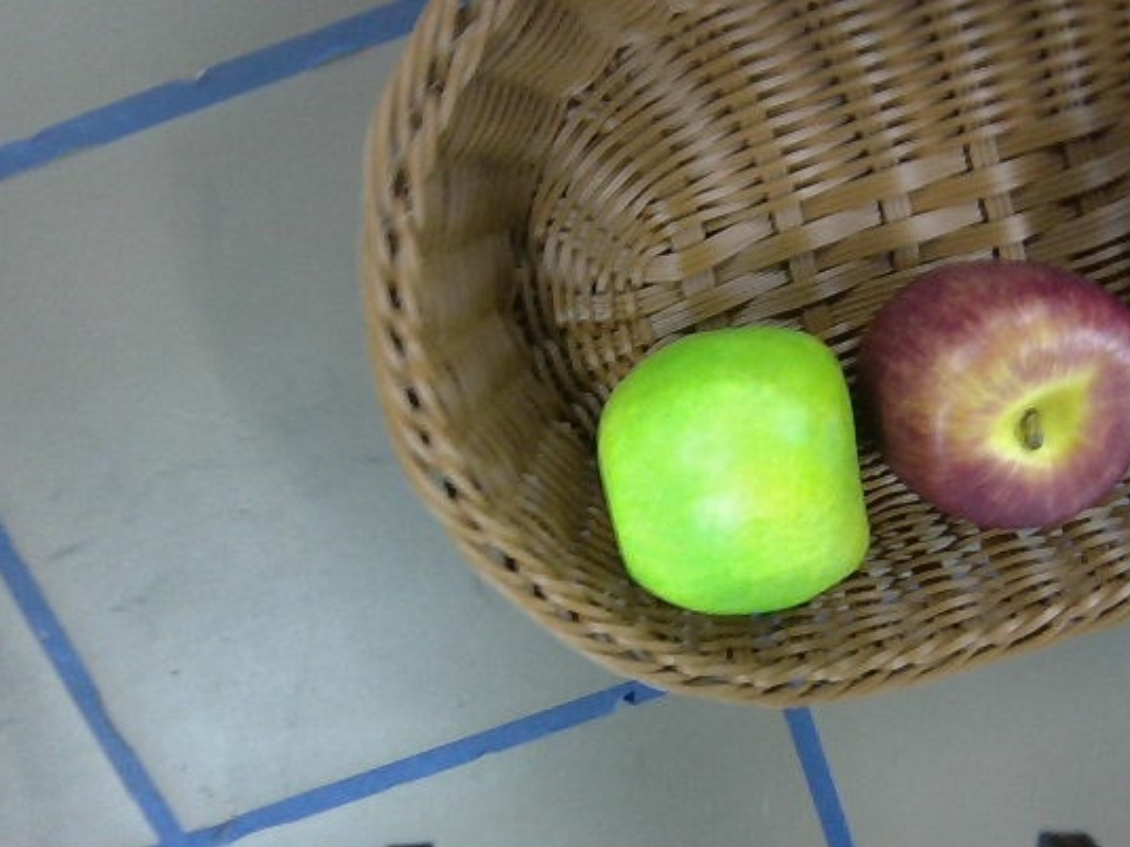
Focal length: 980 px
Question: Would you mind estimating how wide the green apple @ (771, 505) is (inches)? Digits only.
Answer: 2.8

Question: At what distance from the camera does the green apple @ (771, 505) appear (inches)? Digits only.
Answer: 10.5

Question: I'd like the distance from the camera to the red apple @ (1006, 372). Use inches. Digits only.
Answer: 10.5

